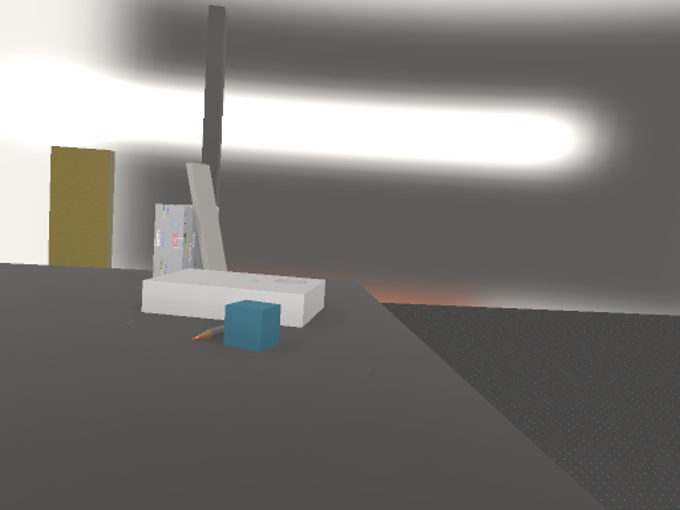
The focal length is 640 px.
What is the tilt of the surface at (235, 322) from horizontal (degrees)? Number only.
90
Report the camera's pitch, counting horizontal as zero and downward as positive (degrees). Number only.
5
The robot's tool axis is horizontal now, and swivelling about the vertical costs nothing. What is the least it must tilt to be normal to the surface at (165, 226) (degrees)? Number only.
0
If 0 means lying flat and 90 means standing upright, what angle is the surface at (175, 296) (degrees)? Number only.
90
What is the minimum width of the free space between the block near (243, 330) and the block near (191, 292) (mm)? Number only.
73
